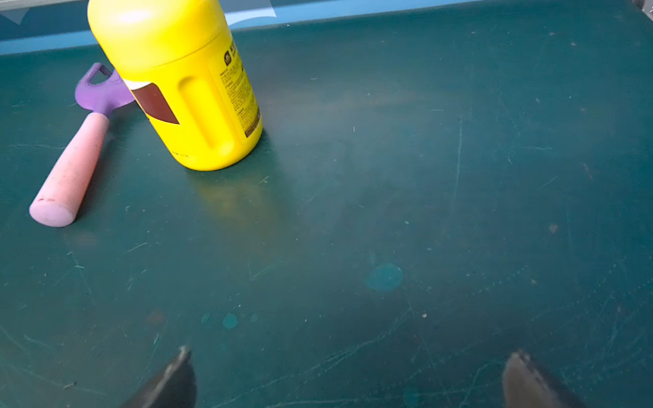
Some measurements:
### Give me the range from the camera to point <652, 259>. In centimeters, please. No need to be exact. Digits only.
17

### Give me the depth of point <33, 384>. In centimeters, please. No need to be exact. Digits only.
19

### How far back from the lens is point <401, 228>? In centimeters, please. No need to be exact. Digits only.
21

